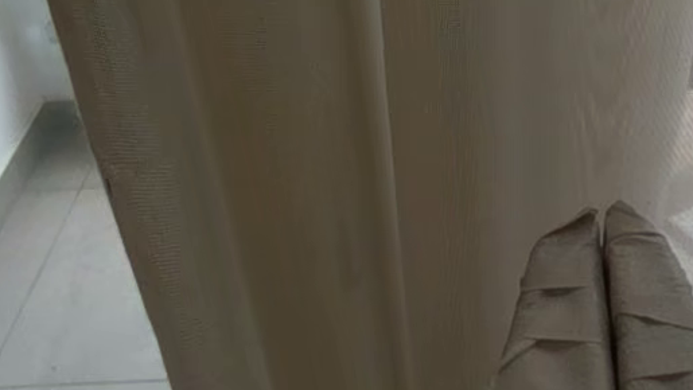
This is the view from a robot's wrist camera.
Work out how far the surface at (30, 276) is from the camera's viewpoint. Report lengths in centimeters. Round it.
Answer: 188 cm.
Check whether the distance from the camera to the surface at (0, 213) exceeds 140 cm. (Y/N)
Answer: Y.
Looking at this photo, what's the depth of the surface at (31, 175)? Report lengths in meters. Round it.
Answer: 2.15 m.
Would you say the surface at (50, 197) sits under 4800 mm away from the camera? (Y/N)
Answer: Y.
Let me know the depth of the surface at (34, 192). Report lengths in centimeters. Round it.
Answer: 209 cm.
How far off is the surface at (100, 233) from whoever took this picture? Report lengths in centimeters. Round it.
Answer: 193 cm.
